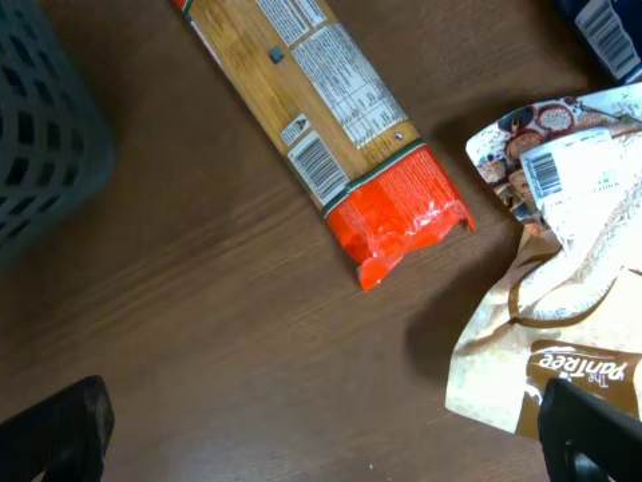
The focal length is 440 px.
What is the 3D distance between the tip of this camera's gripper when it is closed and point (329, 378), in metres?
0.245

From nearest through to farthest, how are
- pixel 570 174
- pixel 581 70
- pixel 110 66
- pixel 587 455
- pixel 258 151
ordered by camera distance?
pixel 587 455 < pixel 570 174 < pixel 581 70 < pixel 258 151 < pixel 110 66

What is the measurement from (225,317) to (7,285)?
220mm

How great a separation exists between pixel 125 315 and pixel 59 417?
31.9 cm

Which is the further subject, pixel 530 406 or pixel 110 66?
pixel 110 66

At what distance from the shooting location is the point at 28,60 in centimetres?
29.3

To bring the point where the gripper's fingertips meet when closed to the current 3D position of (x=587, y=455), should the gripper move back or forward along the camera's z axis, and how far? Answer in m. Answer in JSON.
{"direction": "back", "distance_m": 0.017}

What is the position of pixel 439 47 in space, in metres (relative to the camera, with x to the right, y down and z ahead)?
(0.081, -0.133, 0.296)

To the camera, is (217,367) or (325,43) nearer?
(325,43)

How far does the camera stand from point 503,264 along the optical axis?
294mm

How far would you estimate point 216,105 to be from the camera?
0.339 m

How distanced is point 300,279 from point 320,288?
0.017m

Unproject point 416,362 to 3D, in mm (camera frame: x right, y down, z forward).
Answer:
(69, 87, 312)

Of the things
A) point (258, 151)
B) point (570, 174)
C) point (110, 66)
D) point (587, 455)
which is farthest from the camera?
point (110, 66)

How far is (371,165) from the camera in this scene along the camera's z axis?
0.278 metres

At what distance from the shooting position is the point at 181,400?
362 millimetres

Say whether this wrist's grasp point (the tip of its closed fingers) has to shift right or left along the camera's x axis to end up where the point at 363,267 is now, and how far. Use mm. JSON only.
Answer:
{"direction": "right", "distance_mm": 27}

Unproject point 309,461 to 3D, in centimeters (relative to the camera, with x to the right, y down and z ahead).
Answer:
(-0.9, 17.2, 33.7)

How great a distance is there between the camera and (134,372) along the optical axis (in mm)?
372

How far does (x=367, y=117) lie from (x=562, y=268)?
0.499 feet

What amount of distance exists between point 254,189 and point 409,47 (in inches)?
5.97

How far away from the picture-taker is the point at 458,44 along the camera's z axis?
0.959 feet

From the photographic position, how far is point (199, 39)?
340mm

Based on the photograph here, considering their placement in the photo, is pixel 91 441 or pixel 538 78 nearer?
pixel 91 441

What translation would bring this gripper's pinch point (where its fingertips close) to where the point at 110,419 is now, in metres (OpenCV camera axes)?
(-0.049, 0.006, 0.004)

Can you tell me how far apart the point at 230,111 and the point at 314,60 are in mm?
86

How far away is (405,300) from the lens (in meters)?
0.312
